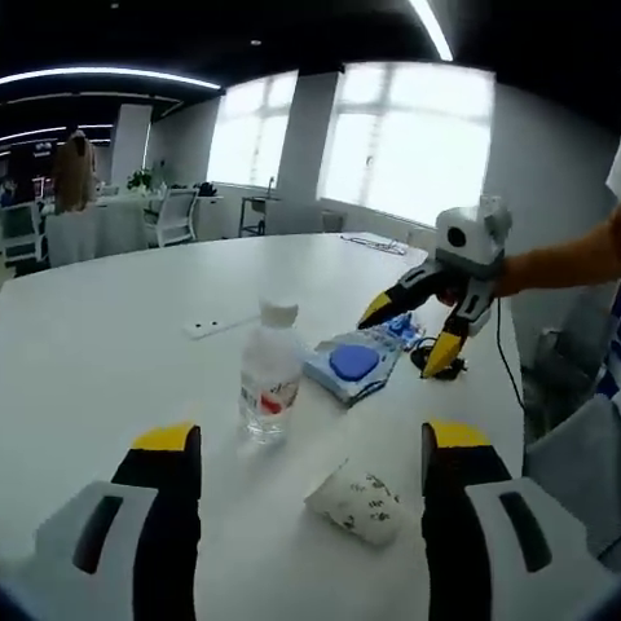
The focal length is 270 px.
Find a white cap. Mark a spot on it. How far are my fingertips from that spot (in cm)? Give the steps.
Where the fingertips would meet: pixel (306, 413), depth ~ 12.4 cm
White cap: pixel (276, 313), depth ~ 22.8 cm
Ahead = object depth - fingertip depth = 22.8 - 12.4 = 10.4 cm
Right of the fingertips ~ -2.7 cm
Down from the fingertips ~ -4.6 cm
Straight-line distance = sqrt(ahead**2 + right**2 + down**2) = sqrt(10.4**2 + (-2.7)**2 + (-4.6)**2) = 11.7 cm
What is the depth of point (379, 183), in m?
2.542
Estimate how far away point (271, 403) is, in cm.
25.3
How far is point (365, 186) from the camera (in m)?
2.648
